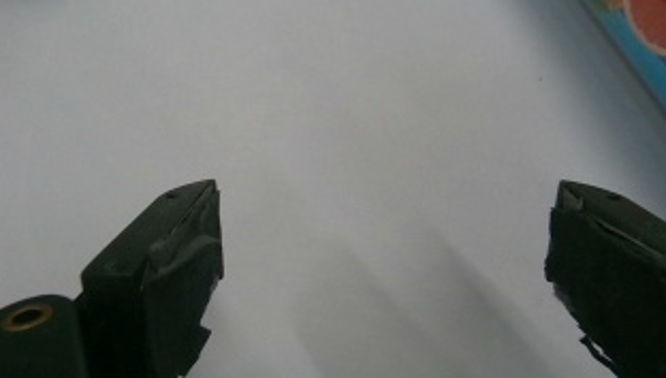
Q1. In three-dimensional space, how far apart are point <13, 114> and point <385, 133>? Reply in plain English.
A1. Close to 13.1cm.

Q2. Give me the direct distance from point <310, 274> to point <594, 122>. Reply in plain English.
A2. Around 10.6cm.

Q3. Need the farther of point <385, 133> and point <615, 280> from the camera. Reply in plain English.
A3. The more distant is point <385, 133>.

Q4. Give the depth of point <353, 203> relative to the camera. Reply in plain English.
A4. The depth is 14.0cm.

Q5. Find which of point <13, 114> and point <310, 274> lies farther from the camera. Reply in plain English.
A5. That's point <13, 114>.

